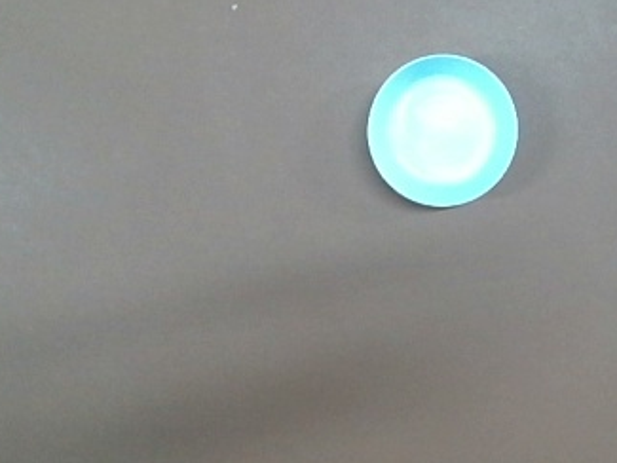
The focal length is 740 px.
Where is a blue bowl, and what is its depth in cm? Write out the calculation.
Position in the image: (441, 122)
Edge pixels: (443, 55), (443, 205)
Size in pixels = 205 - 55 = 150 px
Real size ~ 12.1 cm
Depth = focal length * real size / size in pixels = 740 * 12.1 / 150 = 59.7 cm
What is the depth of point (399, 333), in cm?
66.4
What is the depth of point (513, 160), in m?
0.628
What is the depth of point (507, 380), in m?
0.670
